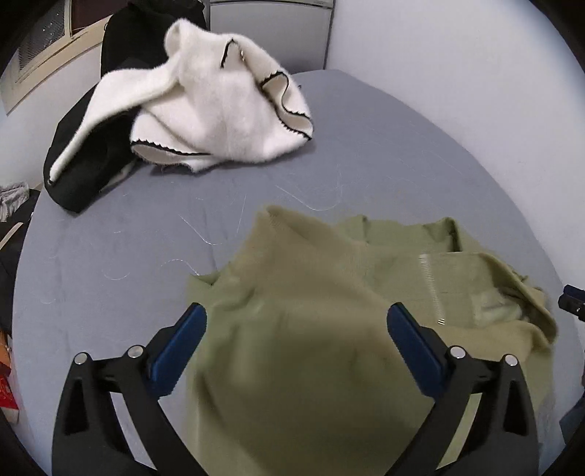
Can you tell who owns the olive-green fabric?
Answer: No, I can't tell who owns the olive-green fabric from what I see.
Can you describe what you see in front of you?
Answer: I see a grey surface with a large piece of olive-green fabric spread loosely across it, and my two black grippers with blue pads are reaching toward it. A fluffy white fabric with dark trim sits on something black at the upper left. A plain pale wall is on the right, and a few thin strands of thread are scattered on the surface.
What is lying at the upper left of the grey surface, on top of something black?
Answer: It's a fluffy white piece of fabric with dark trim along its edges, perhaps a garment or blanket.
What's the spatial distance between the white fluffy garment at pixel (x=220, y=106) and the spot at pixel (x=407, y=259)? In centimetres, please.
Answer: 30.1
